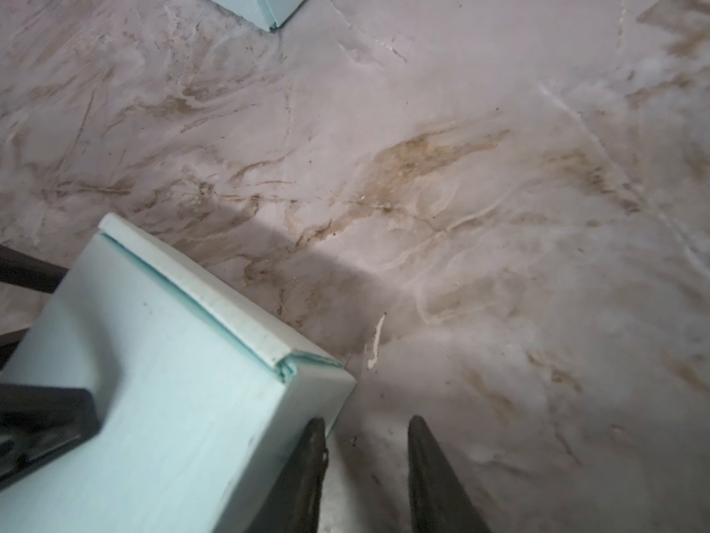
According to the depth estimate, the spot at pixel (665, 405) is 3.1 inches from the camera.
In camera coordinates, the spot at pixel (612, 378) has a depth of 3.4 inches.
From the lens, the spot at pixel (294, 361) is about 3.2 inches away.
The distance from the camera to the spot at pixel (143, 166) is 7.6 inches.
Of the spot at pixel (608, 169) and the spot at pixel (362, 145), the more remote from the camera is the spot at pixel (362, 145).
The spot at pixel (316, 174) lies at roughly 5.7 inches from the camera.
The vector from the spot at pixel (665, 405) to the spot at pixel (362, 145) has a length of 5.3 inches.
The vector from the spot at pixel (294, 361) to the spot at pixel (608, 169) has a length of 4.8 inches.
